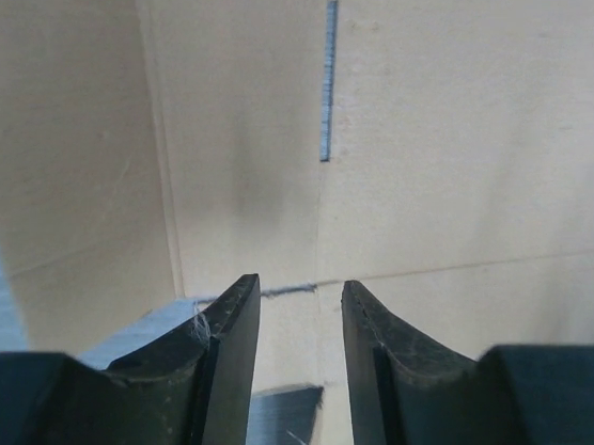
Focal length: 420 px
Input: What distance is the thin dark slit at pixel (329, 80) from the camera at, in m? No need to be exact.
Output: 0.16 metres.
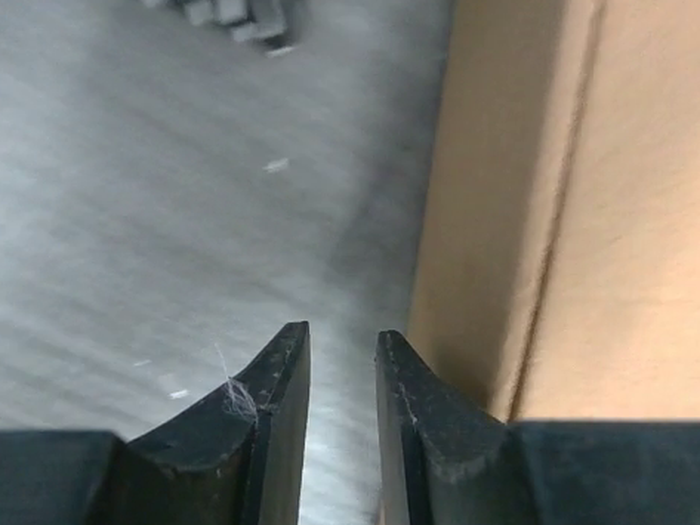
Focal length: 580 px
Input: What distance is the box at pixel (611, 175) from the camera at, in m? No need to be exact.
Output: 0.10 metres.
